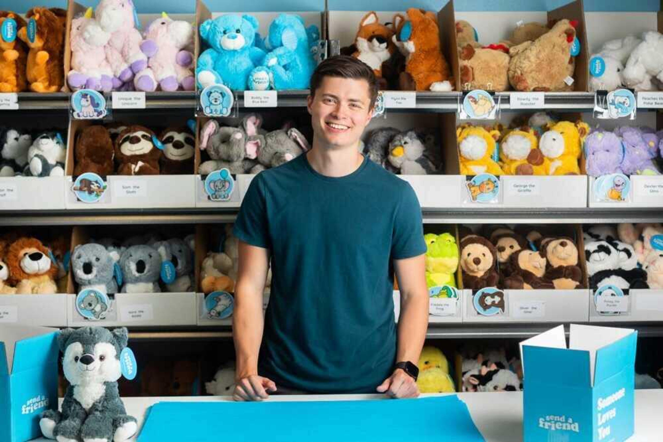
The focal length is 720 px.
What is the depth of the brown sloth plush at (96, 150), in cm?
284.8
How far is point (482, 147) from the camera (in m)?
2.902
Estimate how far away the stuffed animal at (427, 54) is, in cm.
288.5
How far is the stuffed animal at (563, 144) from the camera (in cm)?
291.2
